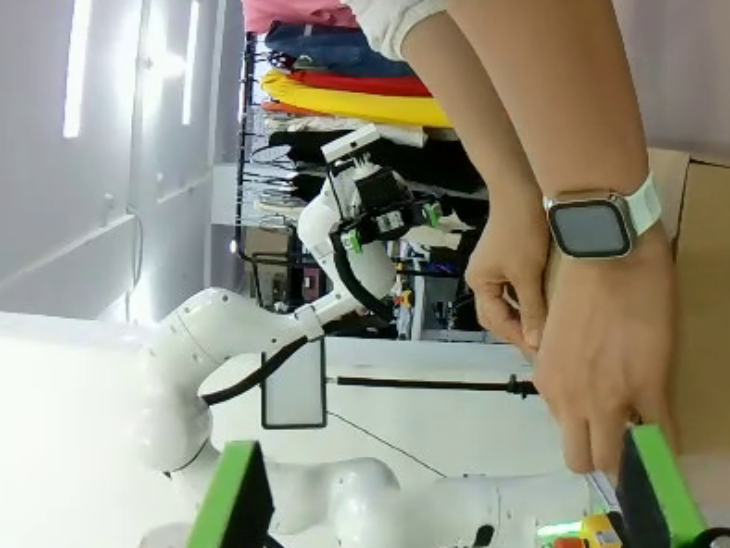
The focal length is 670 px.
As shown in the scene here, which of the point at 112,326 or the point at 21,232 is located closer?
the point at 112,326

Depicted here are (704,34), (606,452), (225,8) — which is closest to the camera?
(606,452)

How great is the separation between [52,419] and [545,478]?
64.84 inches

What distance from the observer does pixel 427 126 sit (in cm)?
191.7

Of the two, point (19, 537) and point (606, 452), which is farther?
point (19, 537)

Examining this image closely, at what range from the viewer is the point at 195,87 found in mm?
5671

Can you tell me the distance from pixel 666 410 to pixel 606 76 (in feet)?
0.616

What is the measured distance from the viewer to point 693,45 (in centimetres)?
47.2

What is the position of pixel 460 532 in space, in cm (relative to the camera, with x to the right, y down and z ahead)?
(13.6, 38.7, 94.3)

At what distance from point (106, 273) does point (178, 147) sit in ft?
5.794

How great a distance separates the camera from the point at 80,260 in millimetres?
3474

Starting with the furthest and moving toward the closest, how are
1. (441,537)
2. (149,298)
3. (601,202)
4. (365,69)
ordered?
(149,298)
(365,69)
(441,537)
(601,202)

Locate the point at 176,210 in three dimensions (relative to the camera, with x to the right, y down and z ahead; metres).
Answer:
(-1.575, -0.522, 5.435)

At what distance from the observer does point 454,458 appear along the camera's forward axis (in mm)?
1752

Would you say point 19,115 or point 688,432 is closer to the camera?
point 688,432

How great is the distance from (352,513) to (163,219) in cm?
451.5

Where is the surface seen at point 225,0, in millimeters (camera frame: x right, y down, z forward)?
(-1388, -2601, 5996)

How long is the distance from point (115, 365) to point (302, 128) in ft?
3.032

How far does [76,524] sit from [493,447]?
56.68 inches

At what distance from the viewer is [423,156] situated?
1979 millimetres

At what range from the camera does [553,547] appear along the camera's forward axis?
857 millimetres

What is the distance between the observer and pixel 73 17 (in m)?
2.990

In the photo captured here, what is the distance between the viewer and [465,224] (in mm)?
2081
